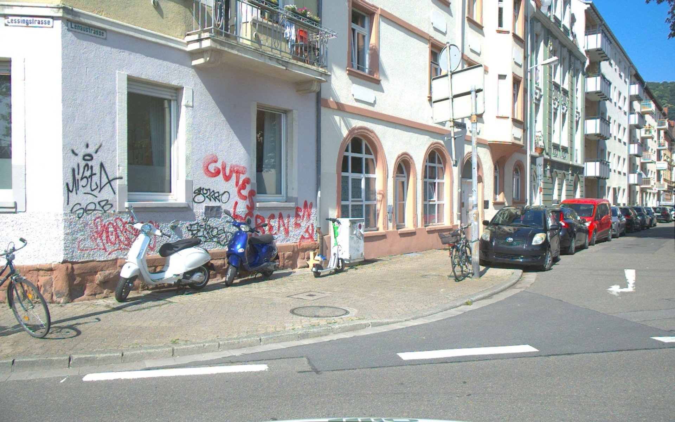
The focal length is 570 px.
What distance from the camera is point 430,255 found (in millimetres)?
17232

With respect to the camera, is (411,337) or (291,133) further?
(291,133)

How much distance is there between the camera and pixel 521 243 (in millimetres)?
13722

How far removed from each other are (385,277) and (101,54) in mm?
6580

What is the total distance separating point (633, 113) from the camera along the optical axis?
55.3m

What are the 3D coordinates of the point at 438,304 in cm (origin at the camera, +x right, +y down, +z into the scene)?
(151, 146, 896)

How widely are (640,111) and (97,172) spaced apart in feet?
224

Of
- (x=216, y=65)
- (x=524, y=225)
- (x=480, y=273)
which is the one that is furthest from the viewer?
(x=524, y=225)

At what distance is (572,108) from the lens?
118 ft

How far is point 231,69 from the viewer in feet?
37.1

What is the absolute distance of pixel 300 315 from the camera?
26.5 ft

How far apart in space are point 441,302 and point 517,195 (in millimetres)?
19836

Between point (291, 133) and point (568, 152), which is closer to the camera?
point (291, 133)

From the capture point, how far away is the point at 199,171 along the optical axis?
35.0 ft

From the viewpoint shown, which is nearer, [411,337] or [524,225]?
[411,337]

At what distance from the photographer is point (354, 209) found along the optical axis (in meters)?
15.6

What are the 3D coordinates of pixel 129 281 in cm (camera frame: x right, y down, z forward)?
(-327, 108, 872)

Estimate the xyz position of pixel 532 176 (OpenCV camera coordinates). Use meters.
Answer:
(9.63, -1.53, 28.87)

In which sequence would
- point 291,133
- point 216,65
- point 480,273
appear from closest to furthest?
point 216,65 < point 480,273 < point 291,133

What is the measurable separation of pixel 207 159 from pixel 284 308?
147 inches

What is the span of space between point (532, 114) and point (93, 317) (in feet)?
83.9

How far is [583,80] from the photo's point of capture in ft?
128

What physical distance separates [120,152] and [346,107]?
265 inches
